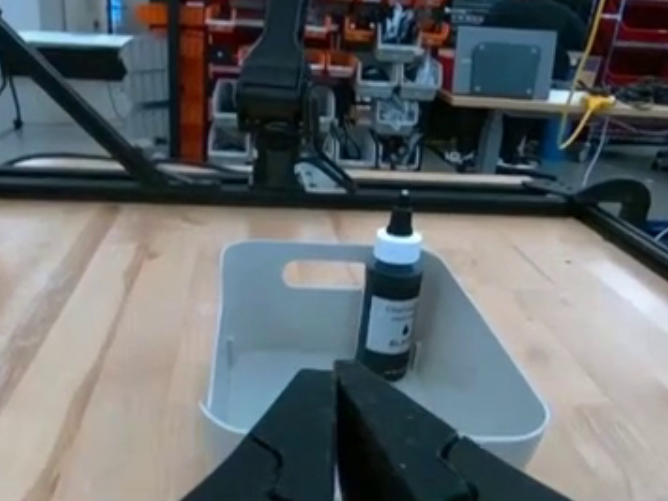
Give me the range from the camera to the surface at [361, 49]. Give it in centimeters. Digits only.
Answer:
213.3
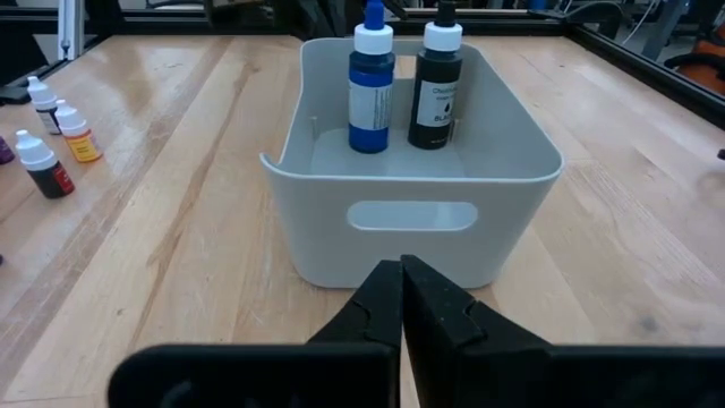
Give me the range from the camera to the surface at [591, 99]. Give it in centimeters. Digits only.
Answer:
41.4
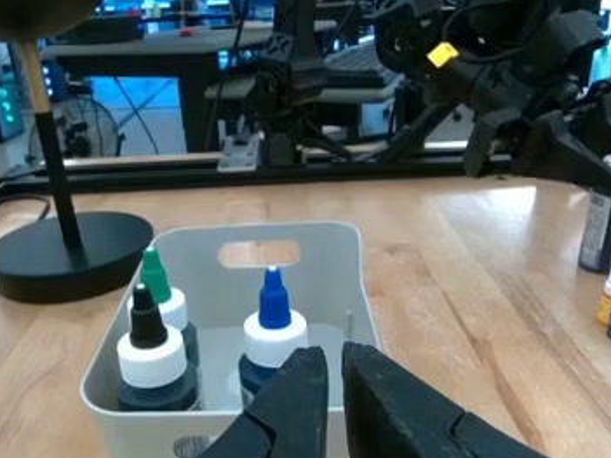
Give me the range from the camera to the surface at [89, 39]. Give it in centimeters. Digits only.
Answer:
122.6
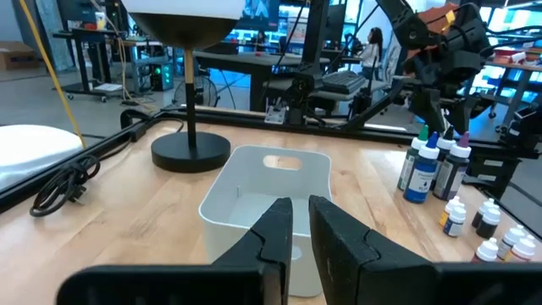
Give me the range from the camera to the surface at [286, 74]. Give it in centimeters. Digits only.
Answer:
106.6
